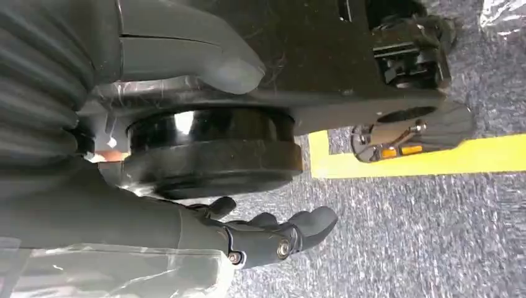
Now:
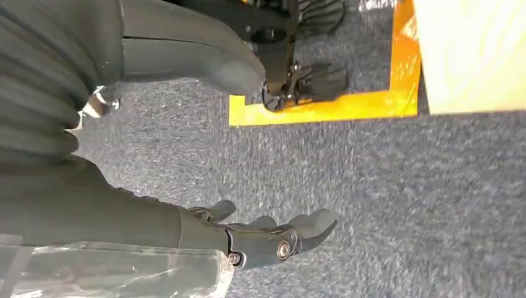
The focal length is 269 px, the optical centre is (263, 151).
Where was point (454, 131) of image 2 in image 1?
out of view
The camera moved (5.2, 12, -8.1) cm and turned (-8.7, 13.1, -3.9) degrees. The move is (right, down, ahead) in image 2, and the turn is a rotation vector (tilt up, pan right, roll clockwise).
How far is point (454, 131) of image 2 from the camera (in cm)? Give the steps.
In image 1: out of view, so can't triangulate
Depth by eye ≈ 31.1 cm
